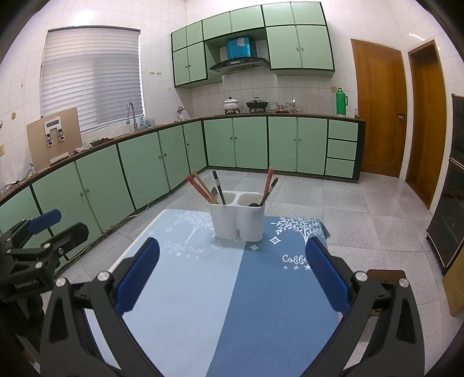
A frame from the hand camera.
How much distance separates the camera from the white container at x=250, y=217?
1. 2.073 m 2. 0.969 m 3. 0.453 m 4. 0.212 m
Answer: 3
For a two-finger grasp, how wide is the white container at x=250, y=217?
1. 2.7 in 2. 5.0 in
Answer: 1
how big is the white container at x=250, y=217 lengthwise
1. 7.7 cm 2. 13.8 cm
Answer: 2
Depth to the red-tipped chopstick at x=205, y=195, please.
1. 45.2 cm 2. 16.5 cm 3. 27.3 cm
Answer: 1
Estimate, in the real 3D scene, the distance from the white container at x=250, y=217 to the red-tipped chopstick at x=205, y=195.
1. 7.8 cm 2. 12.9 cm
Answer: 2
